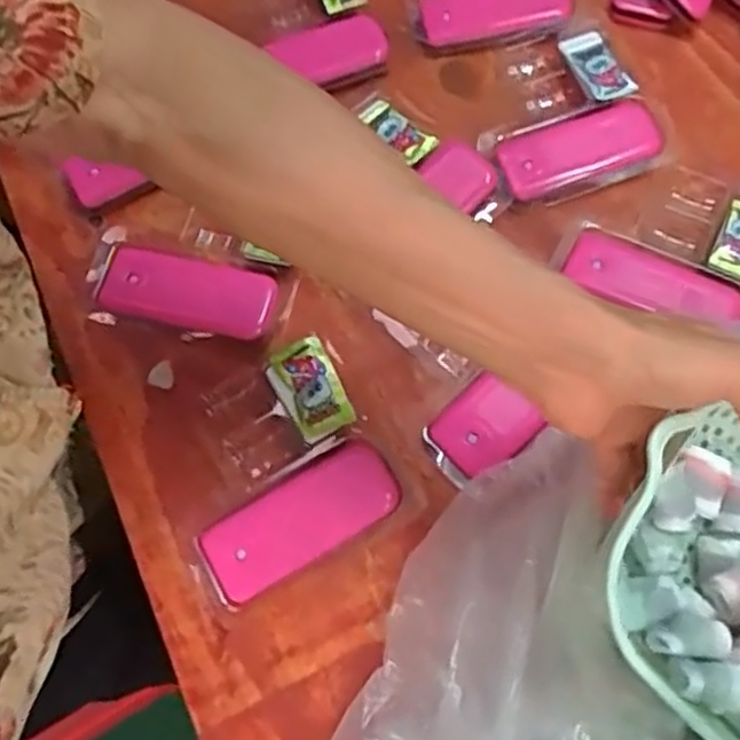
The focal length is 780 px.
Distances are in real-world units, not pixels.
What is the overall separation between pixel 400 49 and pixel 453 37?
0.125ft

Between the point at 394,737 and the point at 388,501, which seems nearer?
the point at 394,737

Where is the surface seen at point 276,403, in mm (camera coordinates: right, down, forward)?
(-53, 19, 443)

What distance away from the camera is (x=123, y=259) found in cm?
47.2

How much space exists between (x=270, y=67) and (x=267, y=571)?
0.818 ft

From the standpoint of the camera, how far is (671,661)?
32.9 centimetres

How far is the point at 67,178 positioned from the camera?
49.4cm

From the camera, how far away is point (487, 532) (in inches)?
15.70

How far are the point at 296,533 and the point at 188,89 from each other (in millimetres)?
231

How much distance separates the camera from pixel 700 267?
474mm

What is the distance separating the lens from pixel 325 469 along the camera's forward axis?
0.429 metres

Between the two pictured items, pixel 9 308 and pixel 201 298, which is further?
pixel 201 298

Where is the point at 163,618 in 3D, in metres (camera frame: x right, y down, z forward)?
(-0.109, 0.131, 0.412)

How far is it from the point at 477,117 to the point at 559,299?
28.1 centimetres

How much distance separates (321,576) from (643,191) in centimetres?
32.1

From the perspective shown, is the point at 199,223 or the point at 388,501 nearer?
the point at 388,501

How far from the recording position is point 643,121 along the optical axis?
512 mm

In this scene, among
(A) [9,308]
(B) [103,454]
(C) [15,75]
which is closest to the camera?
(C) [15,75]

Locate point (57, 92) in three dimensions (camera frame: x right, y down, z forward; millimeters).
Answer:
(-110, -98, 276)

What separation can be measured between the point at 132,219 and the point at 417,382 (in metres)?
0.213

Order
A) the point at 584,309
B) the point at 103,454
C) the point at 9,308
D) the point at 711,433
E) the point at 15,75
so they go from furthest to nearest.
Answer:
the point at 103,454 > the point at 711,433 > the point at 9,308 > the point at 584,309 > the point at 15,75

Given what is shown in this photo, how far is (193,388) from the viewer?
459 mm

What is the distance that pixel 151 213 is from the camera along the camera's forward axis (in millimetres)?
500
